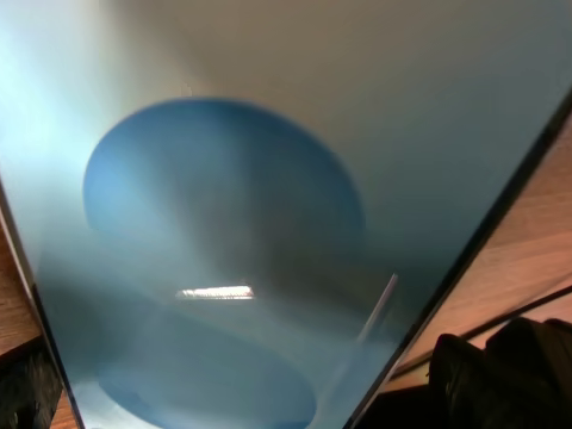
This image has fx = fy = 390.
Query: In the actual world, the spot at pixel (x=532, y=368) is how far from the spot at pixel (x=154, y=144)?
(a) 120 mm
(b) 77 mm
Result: (a)
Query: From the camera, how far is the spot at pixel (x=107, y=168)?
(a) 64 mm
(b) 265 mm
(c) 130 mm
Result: (a)
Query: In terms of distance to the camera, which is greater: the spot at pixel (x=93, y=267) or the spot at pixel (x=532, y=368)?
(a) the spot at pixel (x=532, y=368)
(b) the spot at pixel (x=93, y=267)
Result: (a)
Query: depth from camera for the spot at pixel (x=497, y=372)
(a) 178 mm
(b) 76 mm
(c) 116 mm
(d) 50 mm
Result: (b)
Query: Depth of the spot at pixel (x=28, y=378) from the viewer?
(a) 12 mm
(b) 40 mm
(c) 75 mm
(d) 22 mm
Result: (c)
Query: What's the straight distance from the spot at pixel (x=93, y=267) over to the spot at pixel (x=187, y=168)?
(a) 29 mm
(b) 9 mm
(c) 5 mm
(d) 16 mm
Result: (a)
